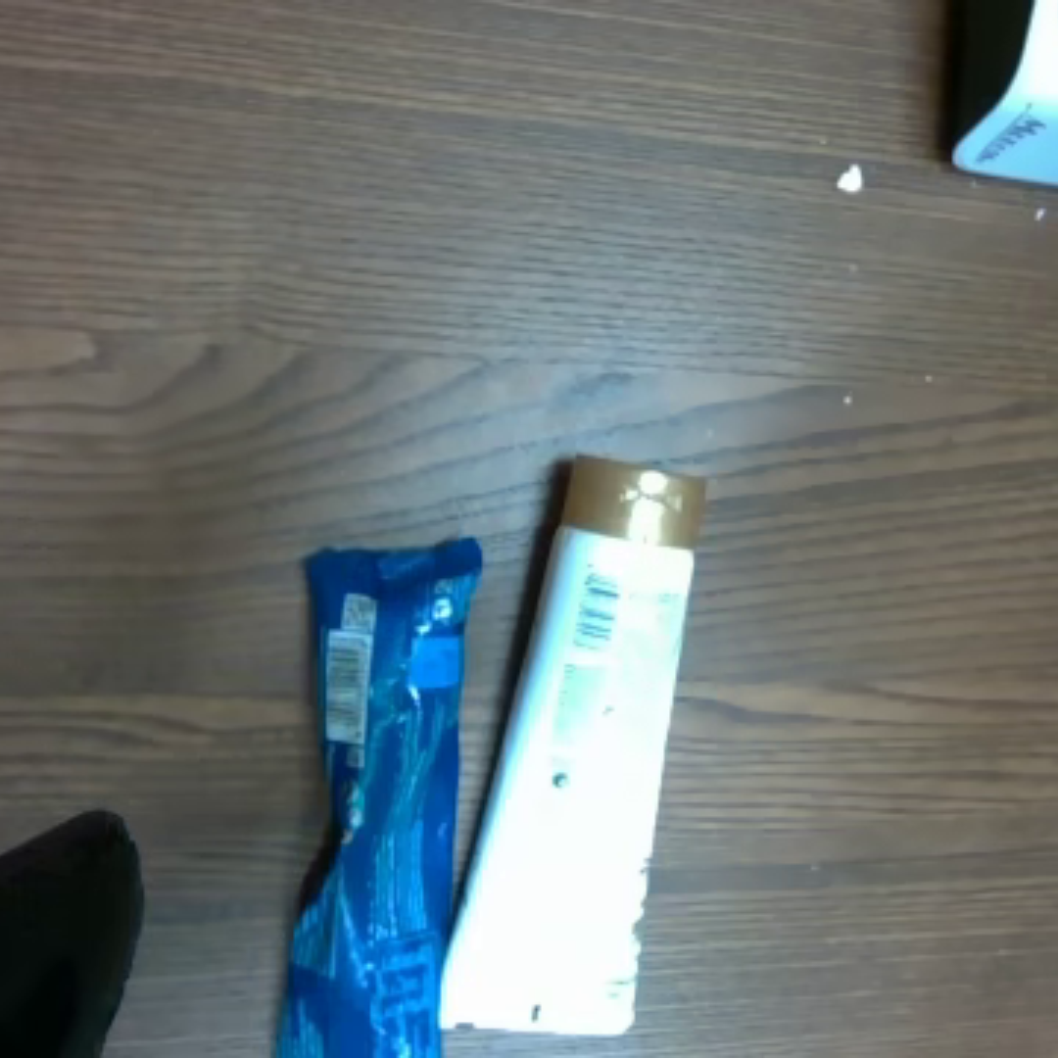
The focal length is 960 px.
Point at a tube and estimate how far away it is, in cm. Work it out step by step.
Pixel: (542, 956)
Edge pixels: (508, 739), (662, 760)
Size in pixels = sqrt((662 - 508)^2 + (760 - 739)^2) = 155 px
True size: about 5.4 cm
Distance = focal length * true size / size in pixels = 960 * 5.4 / 155 = 33.4 cm
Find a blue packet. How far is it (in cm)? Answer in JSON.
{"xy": [392, 598], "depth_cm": 31.9}
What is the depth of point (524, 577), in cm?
35.7
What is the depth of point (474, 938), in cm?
34.0
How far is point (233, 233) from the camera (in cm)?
33.3
